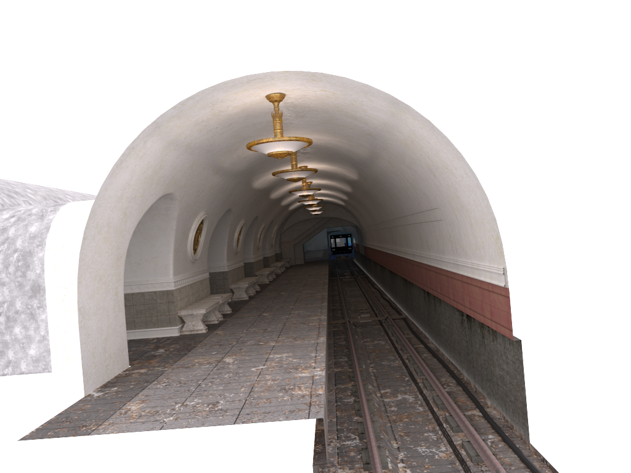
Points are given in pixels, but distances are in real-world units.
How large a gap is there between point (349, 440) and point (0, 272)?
615 centimetres

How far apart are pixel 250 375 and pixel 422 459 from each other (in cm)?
251

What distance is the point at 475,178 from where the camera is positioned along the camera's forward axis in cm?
710

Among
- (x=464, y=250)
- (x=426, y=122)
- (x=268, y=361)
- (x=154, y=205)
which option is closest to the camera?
(x=426, y=122)

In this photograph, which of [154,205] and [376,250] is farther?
[376,250]

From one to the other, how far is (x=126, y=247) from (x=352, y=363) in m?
5.44

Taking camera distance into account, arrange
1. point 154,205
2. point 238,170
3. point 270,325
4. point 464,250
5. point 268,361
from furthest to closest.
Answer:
point 238,170 > point 270,325 > point 154,205 > point 464,250 > point 268,361

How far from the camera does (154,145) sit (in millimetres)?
7822

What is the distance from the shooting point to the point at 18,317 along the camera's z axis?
884 centimetres

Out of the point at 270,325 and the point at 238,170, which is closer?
the point at 270,325

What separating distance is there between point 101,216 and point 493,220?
5.28 meters

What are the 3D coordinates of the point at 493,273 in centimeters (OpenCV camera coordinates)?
(246, 51, 755)

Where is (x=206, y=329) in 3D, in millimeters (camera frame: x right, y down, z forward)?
(-2327, 1984, 11693)

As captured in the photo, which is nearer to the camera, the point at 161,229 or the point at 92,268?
the point at 92,268

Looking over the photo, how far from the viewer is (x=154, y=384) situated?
24.6 ft

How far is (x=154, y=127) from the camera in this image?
7.31 metres

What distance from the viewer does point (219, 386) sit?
7.08 metres

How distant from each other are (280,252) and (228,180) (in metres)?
22.9

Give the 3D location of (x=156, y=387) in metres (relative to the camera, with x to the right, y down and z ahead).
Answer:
(-2.13, 2.02, 7.32)

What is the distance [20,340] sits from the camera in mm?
8836

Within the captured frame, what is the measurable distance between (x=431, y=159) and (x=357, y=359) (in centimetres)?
532

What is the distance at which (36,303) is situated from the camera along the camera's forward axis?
8.83 m

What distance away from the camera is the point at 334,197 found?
29.0 metres
